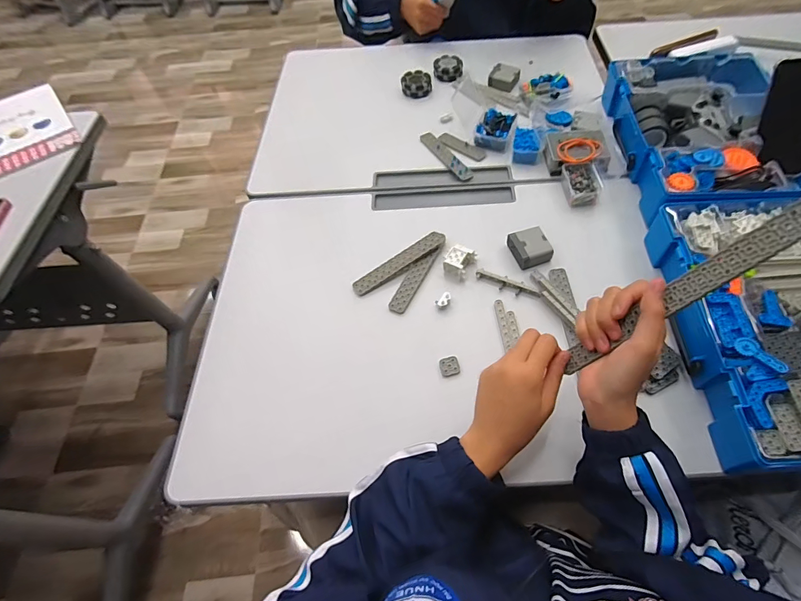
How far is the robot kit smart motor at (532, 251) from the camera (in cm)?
60.2
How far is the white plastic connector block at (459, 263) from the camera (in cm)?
59.5
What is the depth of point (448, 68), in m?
0.835
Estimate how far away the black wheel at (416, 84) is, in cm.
82.4
